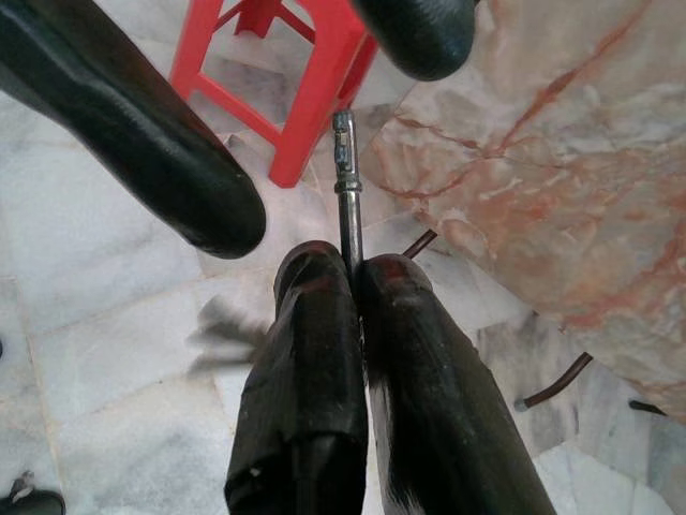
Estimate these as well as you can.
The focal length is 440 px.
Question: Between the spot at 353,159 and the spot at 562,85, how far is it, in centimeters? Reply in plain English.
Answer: A string stretched from the spot at 562,85 to the spot at 353,159 would measure 52 cm.

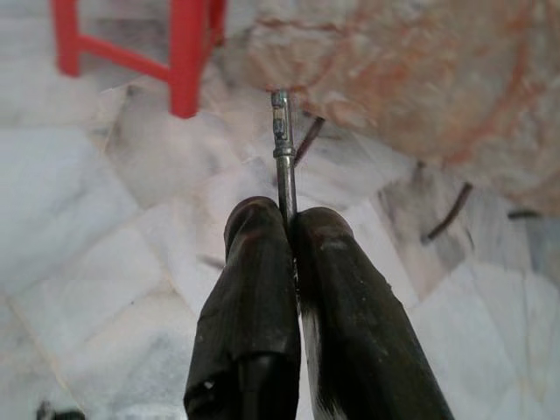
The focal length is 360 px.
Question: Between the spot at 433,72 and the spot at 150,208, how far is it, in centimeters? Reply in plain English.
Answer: A string stretched from the spot at 150,208 to the spot at 433,72 would measure 64 cm.

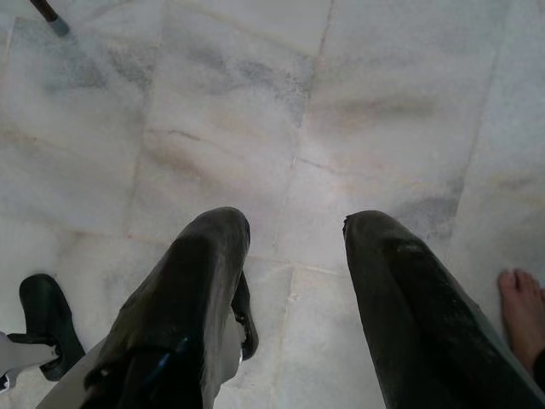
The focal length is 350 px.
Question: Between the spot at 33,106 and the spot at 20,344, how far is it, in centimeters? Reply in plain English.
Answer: A string stretched from the spot at 20,344 to the spot at 33,106 would measure 41 cm.

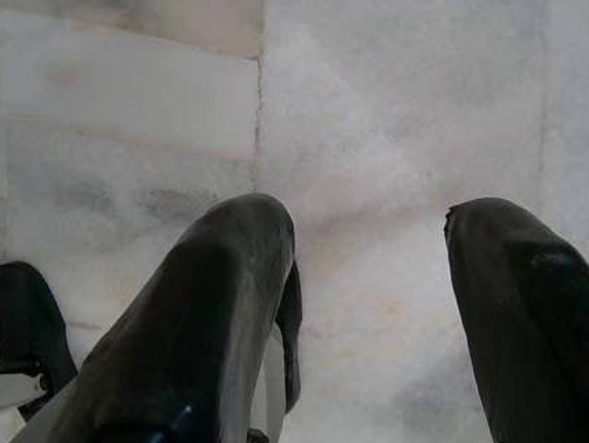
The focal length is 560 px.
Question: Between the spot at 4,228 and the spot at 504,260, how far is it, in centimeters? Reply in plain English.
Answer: A string stretched from the spot at 504,260 to the spot at 4,228 would measure 69 cm.

